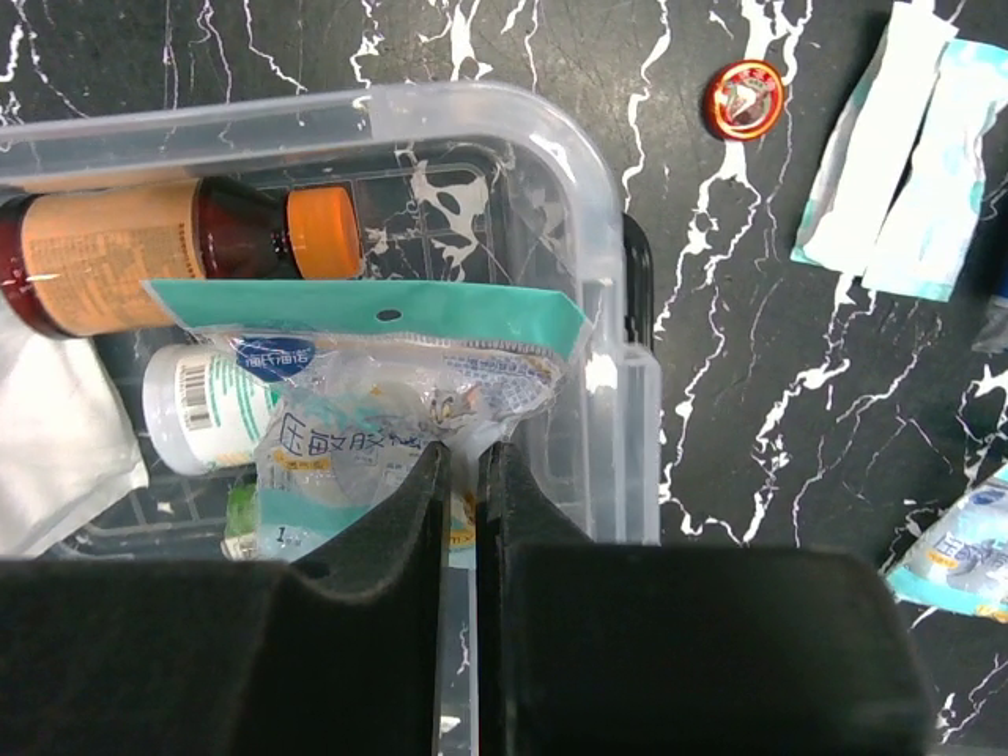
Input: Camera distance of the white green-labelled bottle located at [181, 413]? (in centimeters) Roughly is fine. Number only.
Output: 19
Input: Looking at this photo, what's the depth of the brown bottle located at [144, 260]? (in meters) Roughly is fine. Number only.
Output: 0.18
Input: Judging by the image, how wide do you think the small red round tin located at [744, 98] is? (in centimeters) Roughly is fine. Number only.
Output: 3
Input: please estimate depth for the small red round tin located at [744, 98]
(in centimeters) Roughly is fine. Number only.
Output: 21
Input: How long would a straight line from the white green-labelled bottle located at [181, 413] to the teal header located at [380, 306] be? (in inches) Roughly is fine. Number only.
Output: 4
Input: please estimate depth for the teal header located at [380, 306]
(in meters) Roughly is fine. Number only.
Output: 0.12
